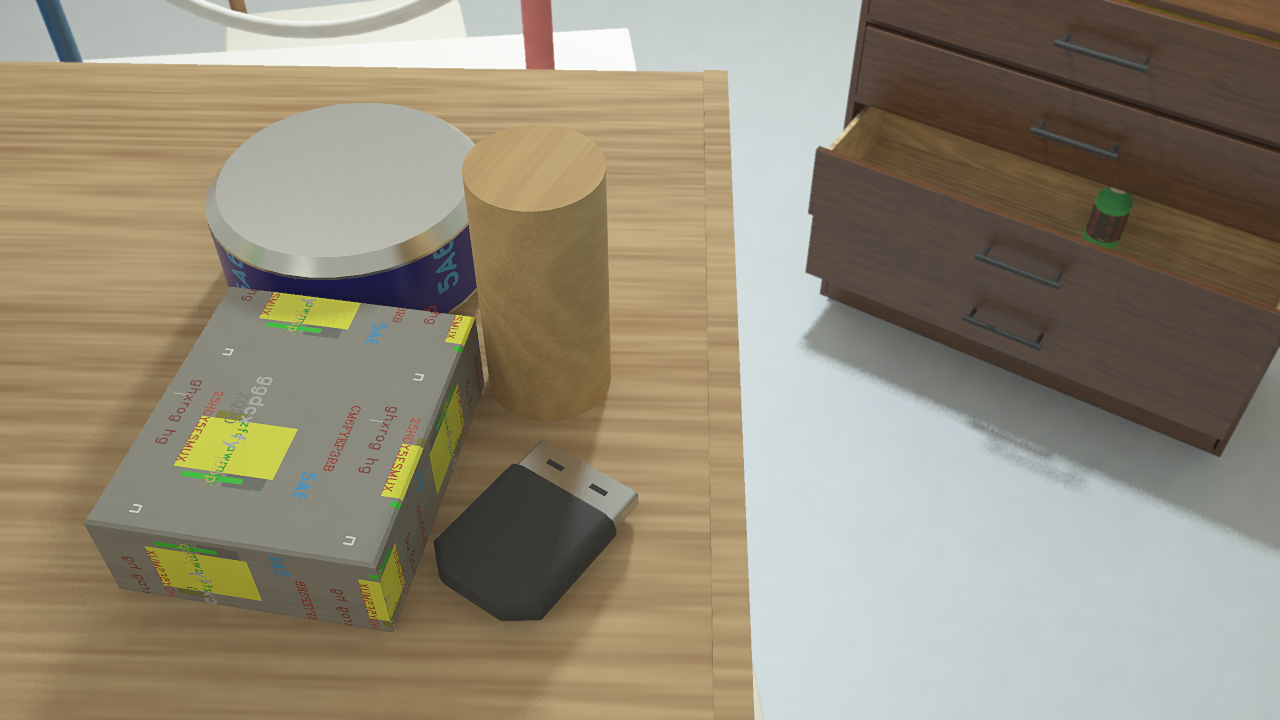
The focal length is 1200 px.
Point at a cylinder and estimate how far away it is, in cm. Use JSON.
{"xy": [541, 268], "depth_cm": 30.0}
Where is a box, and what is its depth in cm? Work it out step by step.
Position in the image: (295, 459)
Endpoints: (142, 428), (450, 477)
Span in the image = √((450 − 142)² + (477 − 428)²) = 312 px
Actual span ≈ 7.8 cm
Depth = focal length × actual span / span in the image = 1200 × 7.8 / 312 = 30.0 cm
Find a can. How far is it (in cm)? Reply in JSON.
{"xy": [348, 209], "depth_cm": 35.3}
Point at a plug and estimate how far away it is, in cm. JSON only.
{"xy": [532, 534], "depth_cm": 30.3}
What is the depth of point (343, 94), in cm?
45.7
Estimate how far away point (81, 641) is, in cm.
29.2
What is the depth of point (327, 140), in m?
0.377
